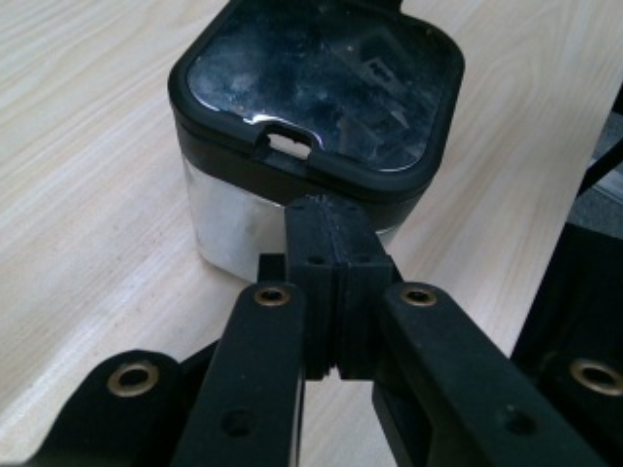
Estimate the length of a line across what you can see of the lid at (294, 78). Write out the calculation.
Real size ≈ 7.1 cm
Opposite edges: (192, 46), (447, 126)
Size in pixels = √((447 − 192)² + (126 − 46)²) = 267 px
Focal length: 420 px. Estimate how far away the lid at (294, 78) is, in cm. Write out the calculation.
Depth = focal length × real size / size in pixels = 420 × 7.1 / 267 = 11.2 cm
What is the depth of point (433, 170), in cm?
10.3
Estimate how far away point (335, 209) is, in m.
0.093
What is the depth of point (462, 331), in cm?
6.7
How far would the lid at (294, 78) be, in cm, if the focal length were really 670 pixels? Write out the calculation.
Depth = focal length × real size / size in pixels = 670 × 7.1 / 267 = 17.8 cm
